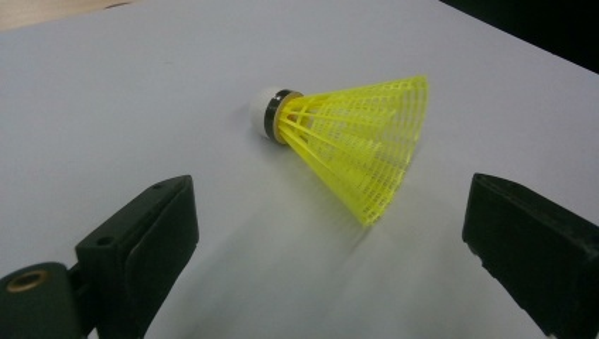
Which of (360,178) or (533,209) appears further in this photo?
(360,178)

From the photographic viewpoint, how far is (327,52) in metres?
0.23

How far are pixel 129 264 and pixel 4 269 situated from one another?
0.290 ft

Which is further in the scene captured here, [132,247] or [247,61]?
[247,61]

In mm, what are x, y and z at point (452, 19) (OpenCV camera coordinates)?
(145, -144, 290)

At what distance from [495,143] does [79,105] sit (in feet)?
0.79

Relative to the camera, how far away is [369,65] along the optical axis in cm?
22.3

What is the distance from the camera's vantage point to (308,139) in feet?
0.44

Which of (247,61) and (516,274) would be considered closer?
(516,274)

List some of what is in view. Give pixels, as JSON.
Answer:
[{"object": "yellow mesh-skirted plastic shuttlecock", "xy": [344, 139]}]

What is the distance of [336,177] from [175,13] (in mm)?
192

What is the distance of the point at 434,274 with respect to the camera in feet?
0.43

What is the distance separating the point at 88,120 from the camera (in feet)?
0.51

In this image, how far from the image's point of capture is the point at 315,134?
12.7 centimetres

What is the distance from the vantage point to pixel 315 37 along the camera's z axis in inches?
9.28

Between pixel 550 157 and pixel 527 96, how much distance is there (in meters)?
0.06

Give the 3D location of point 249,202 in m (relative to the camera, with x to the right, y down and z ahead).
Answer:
(-0.023, 0.015, 0.141)

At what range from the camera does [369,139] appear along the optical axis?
0.11 m
